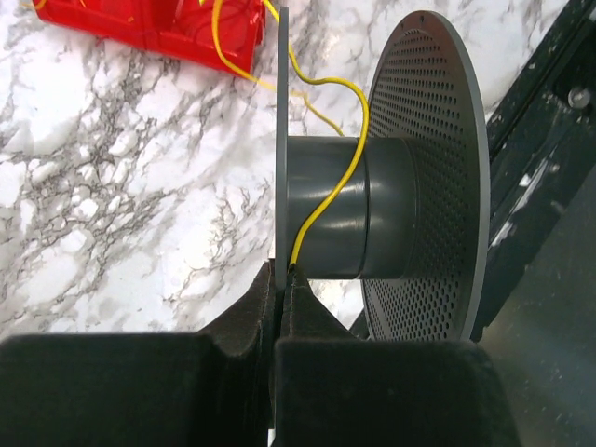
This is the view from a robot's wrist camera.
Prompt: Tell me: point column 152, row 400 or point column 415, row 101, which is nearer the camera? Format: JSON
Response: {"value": "point column 152, row 400"}

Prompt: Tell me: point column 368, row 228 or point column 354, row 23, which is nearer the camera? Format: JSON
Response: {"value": "point column 368, row 228"}

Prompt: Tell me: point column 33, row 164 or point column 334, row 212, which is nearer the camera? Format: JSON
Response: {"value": "point column 334, row 212"}

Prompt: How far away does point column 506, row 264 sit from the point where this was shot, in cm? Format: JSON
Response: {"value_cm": 48.8}

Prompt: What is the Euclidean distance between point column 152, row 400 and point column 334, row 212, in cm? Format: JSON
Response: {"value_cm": 13.7}

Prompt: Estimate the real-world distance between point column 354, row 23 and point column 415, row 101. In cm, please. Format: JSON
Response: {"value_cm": 35.5}

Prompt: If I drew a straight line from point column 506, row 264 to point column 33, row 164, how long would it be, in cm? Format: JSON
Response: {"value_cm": 61.5}

